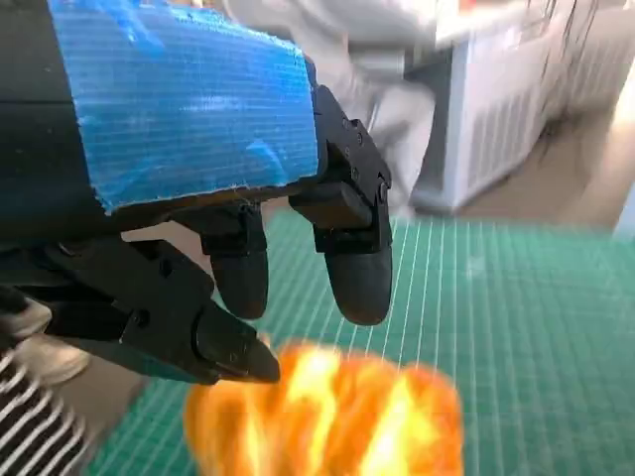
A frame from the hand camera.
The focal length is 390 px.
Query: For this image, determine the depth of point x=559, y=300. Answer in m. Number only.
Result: 0.247
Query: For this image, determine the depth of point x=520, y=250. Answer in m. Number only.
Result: 0.295
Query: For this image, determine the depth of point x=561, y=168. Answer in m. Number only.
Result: 1.815
